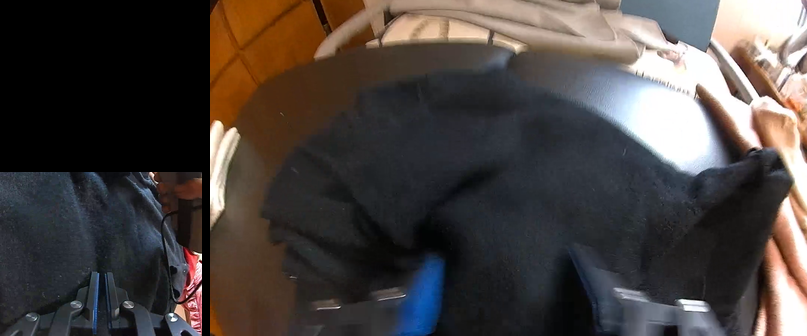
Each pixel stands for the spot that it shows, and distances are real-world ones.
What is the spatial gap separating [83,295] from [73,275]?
0.068ft

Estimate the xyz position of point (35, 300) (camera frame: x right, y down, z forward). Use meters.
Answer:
(-0.042, 0.031, 0.082)

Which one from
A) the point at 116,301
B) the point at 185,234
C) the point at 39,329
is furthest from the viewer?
the point at 185,234

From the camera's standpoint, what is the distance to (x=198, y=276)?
0.940 metres

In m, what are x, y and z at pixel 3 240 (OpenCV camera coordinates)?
(-0.061, -0.006, 0.073)

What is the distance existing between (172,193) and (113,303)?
0.134 metres

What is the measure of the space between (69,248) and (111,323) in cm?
6.3

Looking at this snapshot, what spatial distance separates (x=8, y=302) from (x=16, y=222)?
5.2 centimetres

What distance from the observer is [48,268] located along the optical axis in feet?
0.305

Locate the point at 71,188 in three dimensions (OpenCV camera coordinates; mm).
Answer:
(-28, -61, 122)

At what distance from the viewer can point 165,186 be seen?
0.453ft

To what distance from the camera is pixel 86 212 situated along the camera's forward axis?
13.0 centimetres

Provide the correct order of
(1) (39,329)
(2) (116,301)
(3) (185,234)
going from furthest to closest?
(3) (185,234) → (2) (116,301) → (1) (39,329)

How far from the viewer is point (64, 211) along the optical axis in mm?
110

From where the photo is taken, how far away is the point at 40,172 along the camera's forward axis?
0.099 meters

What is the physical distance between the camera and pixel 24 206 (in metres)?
0.087

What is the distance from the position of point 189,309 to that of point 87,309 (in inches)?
42.39

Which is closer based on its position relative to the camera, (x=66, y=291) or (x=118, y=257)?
(x=66, y=291)

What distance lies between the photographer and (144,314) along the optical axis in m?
0.068

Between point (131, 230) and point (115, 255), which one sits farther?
point (131, 230)

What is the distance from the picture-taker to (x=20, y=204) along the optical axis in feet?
0.277

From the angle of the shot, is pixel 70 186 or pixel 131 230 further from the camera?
pixel 131 230

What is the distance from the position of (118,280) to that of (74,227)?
0.204 ft
